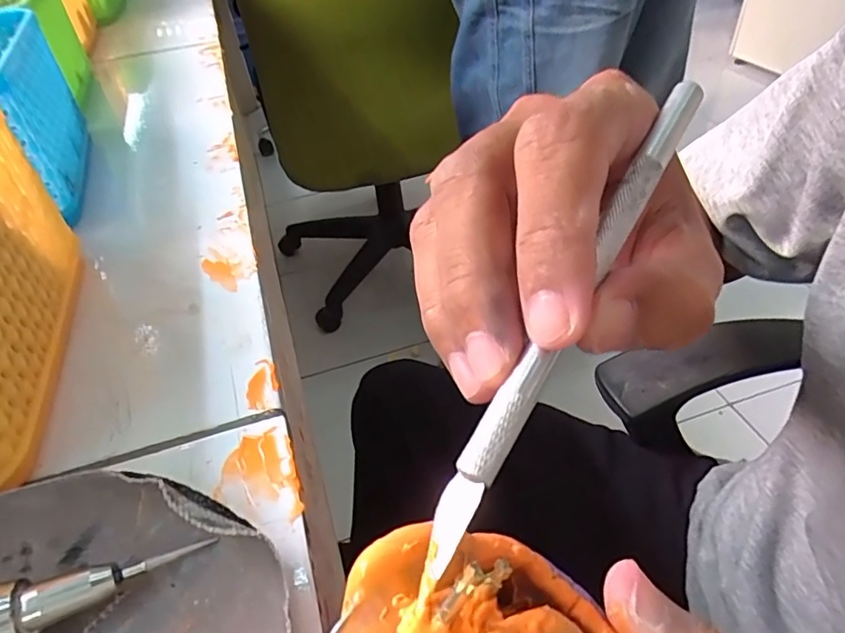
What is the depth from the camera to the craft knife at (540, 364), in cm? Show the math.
Edge pixels: (689, 79), (426, 564)
True span parallel to the image plane ≈ 12.3 cm
Span in pixels = √((689 - 426)² + (564 - 79)²) = 552 px
Focal length ≈ 540 px
Depth = focal length × true span / span in pixels = 540 × 12.3 / 552 = 12.0 cm
